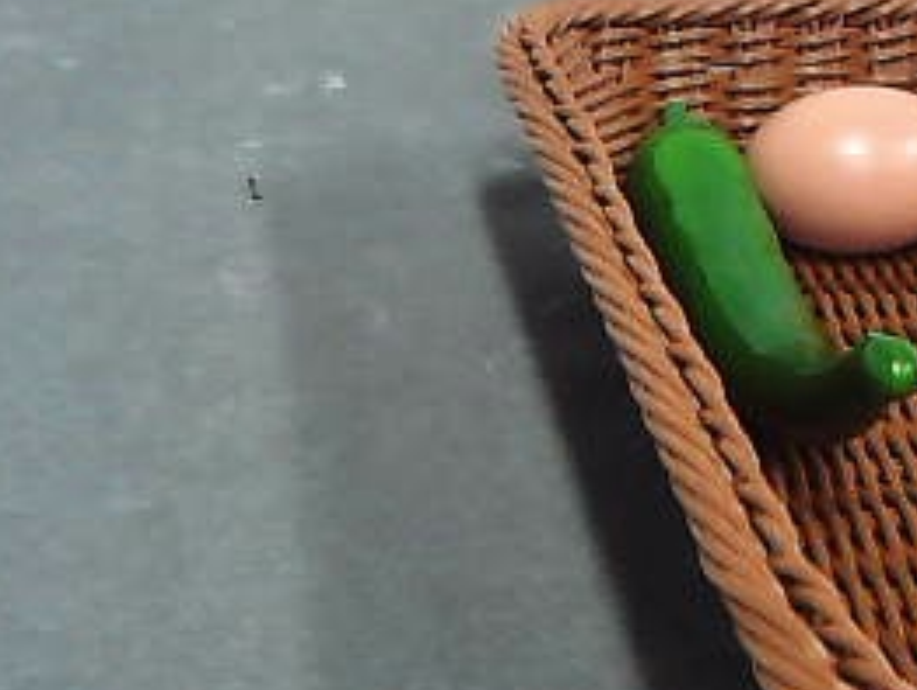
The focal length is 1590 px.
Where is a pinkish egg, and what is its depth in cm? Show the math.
Position in the image: (859, 162)
Endpoints: (859, 85), (859, 250)
Apparent span = 250 - 85 = 165 px
True span: about 4.4 cm
Distance = focal length * true span / apparent span = 1590 * 4.4 / 165 = 42.4 cm
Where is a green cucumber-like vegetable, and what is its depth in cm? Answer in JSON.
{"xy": [694, 197], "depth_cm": 39.1}
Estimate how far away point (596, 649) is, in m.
0.32
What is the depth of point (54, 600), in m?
0.32
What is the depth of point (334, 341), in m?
0.41
